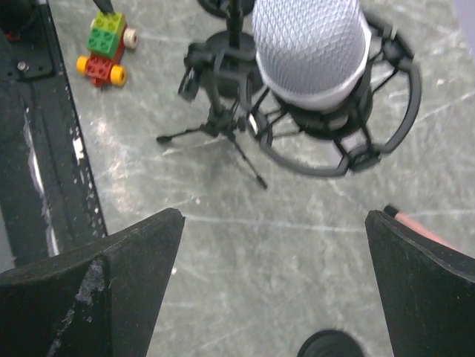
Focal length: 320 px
[request] You're trying to reach the stand at [205, 79]. Move left or right?
[reply] Left.
[request] I need the approach-axis distance from the fingertips to the stand at [205, 79]. Report lengths in millimeters.
[reply] Approximately 102 mm.
